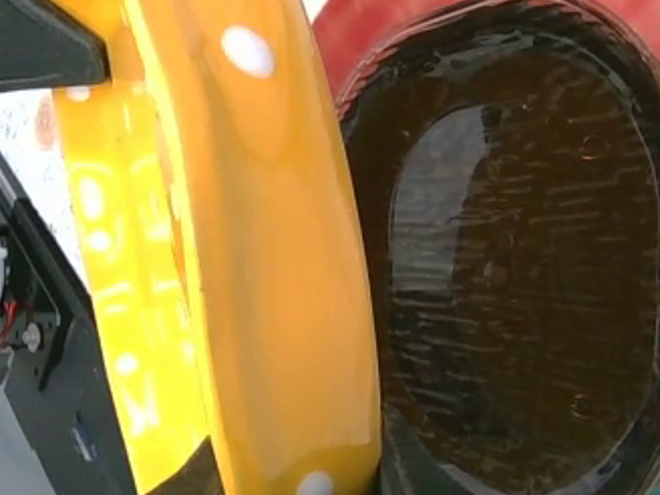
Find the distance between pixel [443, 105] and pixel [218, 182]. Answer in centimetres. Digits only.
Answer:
15.1
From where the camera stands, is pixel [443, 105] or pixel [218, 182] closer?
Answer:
pixel [218, 182]
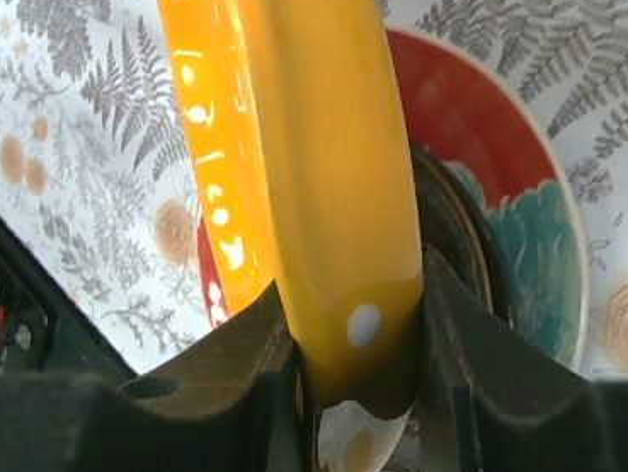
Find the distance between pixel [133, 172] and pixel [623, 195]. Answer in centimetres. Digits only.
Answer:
31.8
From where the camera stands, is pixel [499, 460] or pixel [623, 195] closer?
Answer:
pixel [499, 460]
